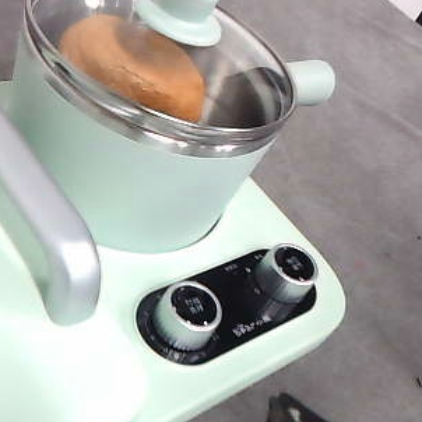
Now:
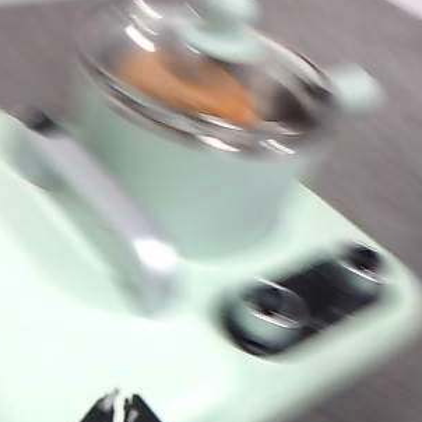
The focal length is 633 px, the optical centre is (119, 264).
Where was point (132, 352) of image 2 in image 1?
[42, 359]
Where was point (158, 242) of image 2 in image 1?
[81, 245]
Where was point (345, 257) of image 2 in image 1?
[275, 259]
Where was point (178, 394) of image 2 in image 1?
[86, 408]
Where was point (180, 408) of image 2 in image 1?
out of view
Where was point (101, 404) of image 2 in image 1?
on the gripper
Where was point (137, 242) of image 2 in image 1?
[59, 243]
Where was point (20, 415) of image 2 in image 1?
out of view
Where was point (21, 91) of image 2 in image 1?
out of view
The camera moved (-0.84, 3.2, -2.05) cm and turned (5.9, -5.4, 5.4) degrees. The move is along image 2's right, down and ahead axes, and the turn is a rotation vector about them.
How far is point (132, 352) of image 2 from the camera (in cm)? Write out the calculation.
Same point in image 1: (42, 359)
Lens distortion: small
With the camera's turn undone = (42, 359) rotated by (-5.9, 5.4, -5.4) degrees = (113, 430)
Disparity in y = 430 − 352 = 78 px
Pixels from centre = 430 − 264 = 166 px
Depth = (focal length × move down − pixels from centre × move ahead) ÷ disparity = (633 × 3.2 − 166 × (-2.05)) ÷ 78 = (2025.6 − (-340.3)) ÷ 78 = 2365.9 ÷ 78 = 30.3 cm
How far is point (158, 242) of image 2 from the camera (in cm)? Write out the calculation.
Same point in image 1: (81, 245)
Lens distortion: small
With the camera's turn undone = (81, 245) rotated by (-5.9, 5.4, -5.4) degrees = (142, 311)
Disparity in y = 311 − 242 = 69 px
Pixels from centre = 311 − 264 = 47 px
Depth = (focal length × move down − pixels from centre × move ahead) ÷ disparity = (633 × 3.2 − 47 × (-2.05)) ÷ 69 = (2025.6 − (-96.35)) ÷ 69 = 2121.95 ÷ 69 = 30.8 cm
